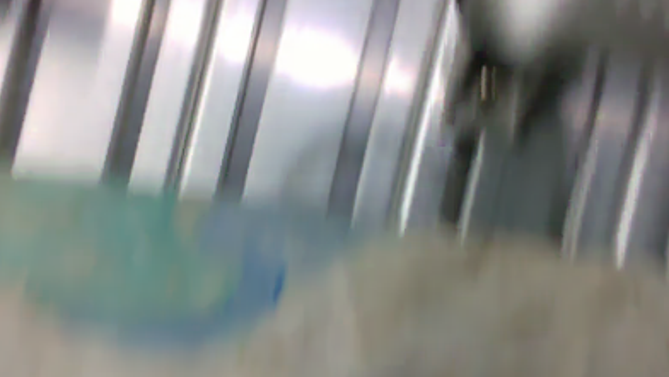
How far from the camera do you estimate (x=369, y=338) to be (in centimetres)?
26.5

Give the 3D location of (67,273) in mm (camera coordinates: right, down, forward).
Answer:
(-91, 29, 260)

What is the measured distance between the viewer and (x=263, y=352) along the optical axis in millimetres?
262

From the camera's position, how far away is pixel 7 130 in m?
0.264

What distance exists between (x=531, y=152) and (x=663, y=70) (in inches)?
2.20

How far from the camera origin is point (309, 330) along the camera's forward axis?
26.4 centimetres

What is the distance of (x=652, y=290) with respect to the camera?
0.894ft

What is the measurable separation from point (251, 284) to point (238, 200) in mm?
29

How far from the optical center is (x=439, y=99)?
0.274 meters

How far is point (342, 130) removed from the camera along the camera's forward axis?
0.890 feet

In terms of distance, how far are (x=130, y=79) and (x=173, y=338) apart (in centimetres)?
9.0

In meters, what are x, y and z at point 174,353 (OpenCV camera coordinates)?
(-0.054, 0.056, 0.260)

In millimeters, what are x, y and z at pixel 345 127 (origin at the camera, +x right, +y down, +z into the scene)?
(4, -21, 271)

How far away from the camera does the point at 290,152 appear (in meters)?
0.269

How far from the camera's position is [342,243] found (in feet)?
0.877

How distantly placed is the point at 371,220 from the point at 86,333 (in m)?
0.105

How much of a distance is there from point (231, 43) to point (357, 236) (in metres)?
0.080

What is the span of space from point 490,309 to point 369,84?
9.0cm
